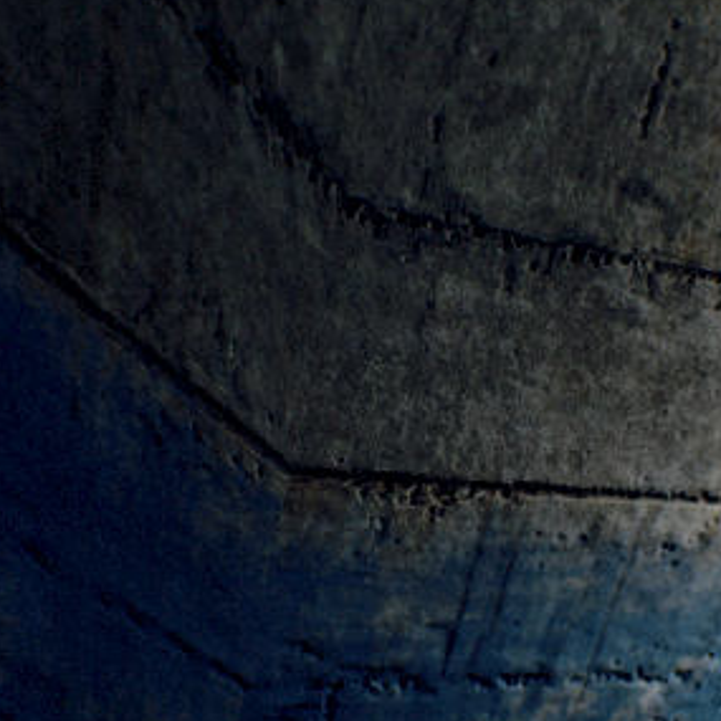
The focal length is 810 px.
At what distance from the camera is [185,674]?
1075mm

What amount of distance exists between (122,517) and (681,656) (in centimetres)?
94

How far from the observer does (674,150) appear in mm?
975

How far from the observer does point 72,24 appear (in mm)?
788

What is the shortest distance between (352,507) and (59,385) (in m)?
0.38

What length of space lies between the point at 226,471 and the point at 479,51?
56 cm

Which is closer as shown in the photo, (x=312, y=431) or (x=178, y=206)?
(x=178, y=206)

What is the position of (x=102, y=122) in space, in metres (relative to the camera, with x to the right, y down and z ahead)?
(-0.25, -0.23, 0.82)

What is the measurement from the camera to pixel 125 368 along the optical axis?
36.0 inches

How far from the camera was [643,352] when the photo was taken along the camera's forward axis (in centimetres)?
107

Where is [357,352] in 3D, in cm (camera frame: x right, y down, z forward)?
(0, -1, 97)

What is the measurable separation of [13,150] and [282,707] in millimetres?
791

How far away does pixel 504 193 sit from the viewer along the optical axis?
37.2 inches

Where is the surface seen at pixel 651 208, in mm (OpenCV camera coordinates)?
(369, -190, 999)

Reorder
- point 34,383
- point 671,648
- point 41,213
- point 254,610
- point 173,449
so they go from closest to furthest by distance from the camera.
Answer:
point 41,213 → point 34,383 → point 173,449 → point 254,610 → point 671,648

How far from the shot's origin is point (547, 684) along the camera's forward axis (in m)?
1.25

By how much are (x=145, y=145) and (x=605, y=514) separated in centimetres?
79

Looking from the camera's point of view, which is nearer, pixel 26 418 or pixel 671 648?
pixel 26 418

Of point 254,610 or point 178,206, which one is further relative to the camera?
point 254,610

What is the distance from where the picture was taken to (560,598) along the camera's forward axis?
119cm

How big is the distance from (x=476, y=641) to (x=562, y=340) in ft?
1.57

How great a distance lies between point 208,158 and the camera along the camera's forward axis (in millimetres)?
857

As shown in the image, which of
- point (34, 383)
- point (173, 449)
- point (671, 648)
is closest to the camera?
point (34, 383)
